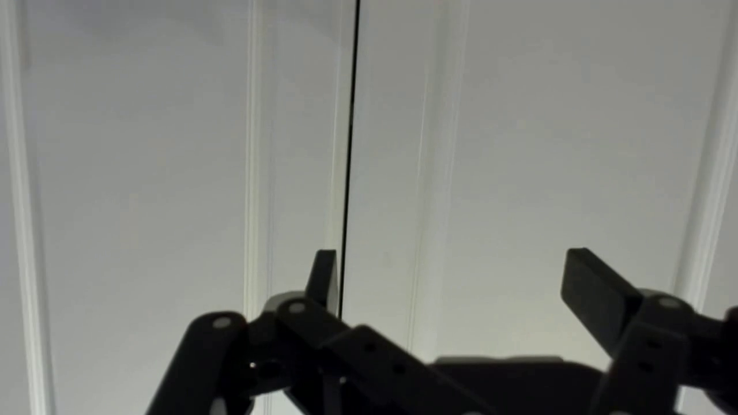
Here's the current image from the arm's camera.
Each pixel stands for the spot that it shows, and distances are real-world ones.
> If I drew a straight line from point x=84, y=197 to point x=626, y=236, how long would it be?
Somewhere around 500 millimetres.
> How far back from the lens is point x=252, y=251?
The depth is 388 millimetres.
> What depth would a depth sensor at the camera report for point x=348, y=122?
Looks like 372 millimetres.
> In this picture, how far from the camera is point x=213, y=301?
About 399 millimetres from the camera.
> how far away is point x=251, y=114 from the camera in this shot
It's about 366 millimetres away.
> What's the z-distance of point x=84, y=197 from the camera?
Roughly 391 millimetres from the viewpoint.
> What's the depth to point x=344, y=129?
About 371 millimetres from the camera.
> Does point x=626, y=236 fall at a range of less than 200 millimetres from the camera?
No
